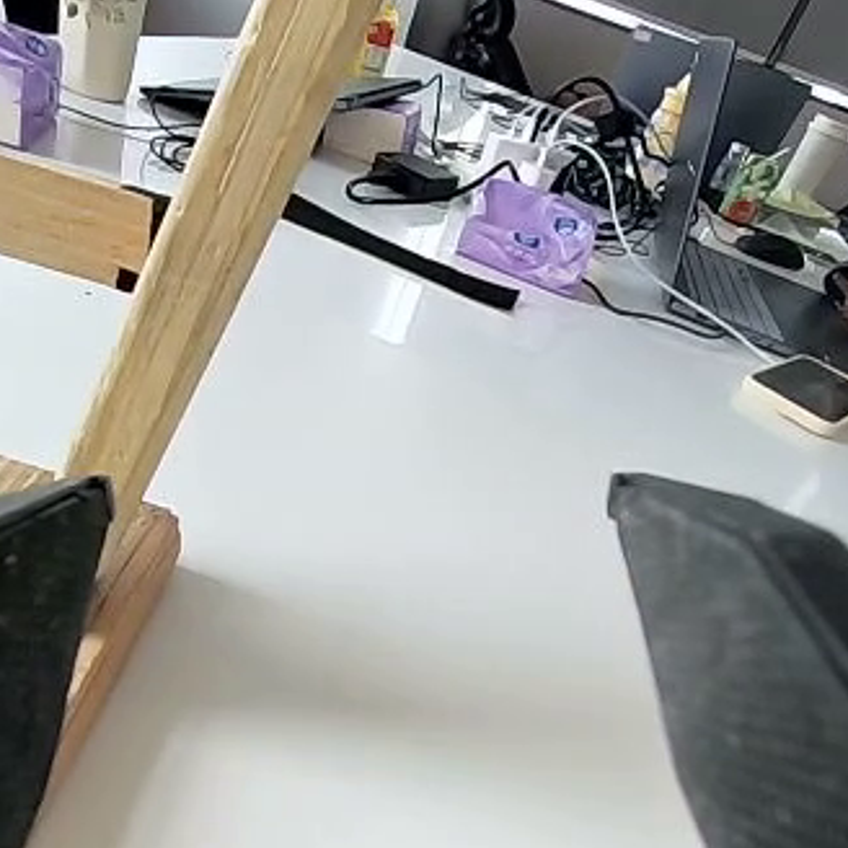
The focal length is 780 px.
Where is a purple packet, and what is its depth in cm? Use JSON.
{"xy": [528, 233], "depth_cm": 68.4}
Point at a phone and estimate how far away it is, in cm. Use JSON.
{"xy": [800, 389], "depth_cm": 63.6}
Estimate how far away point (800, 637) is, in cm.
6.3
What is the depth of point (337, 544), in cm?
32.8
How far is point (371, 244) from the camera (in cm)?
63.3
